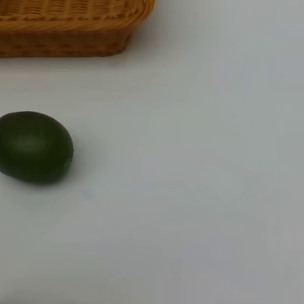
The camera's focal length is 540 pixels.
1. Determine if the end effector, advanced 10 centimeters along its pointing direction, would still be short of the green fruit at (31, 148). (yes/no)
yes
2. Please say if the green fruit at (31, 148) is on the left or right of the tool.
left
